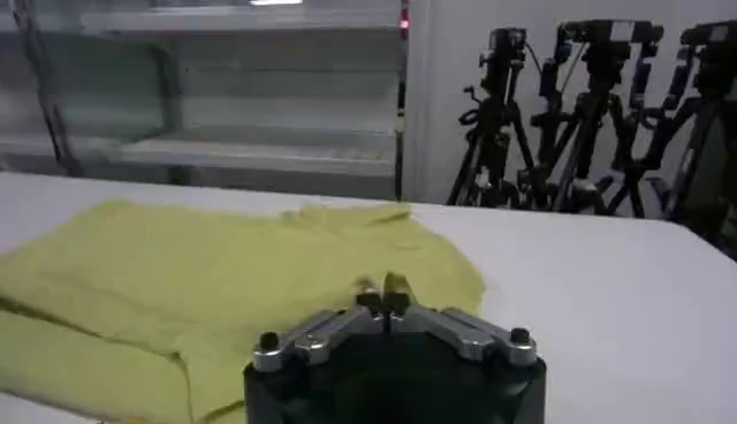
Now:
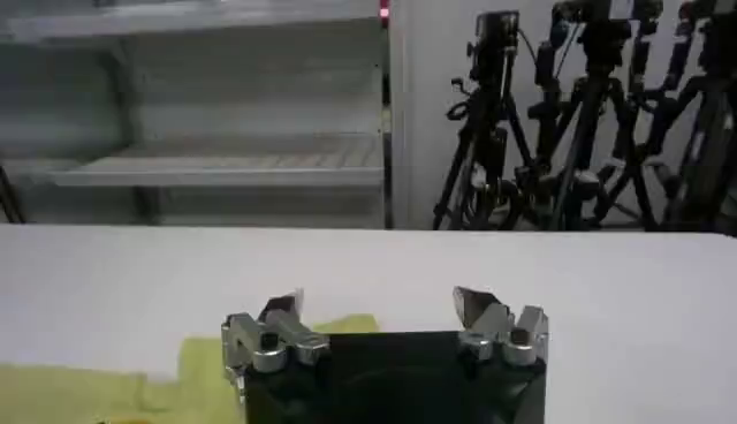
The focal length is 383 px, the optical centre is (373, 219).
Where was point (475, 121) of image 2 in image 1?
[482, 126]
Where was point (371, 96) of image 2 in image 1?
[388, 99]
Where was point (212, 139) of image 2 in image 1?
[243, 130]
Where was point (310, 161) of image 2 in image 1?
[330, 153]
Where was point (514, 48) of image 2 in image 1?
[519, 62]
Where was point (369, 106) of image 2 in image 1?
[386, 108]
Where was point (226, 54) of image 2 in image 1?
[262, 54]
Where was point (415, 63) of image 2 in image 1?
[433, 72]
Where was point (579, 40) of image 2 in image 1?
[583, 59]
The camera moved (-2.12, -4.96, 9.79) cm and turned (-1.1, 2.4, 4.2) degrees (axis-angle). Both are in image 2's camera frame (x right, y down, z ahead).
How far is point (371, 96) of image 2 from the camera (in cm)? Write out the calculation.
In image 1: (388, 99)
Lens distortion: small
With the camera's turn undone = (388, 99) rotated by (1.1, -2.4, -4.2) degrees = (363, 91)
Disparity in x = 363 - 371 = -8 px, too small to triangulate
Estimated depth ≈ 119.0 cm
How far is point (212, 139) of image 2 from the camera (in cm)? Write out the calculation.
In image 1: (243, 130)
Lens distortion: small
With the camera's turn undone = (243, 130) rotated by (1.1, -2.4, -4.2) degrees = (218, 131)
Disparity in y = 131 - 139 = -8 px, too small to triangulate
Estimated depth ≈ 126.5 cm
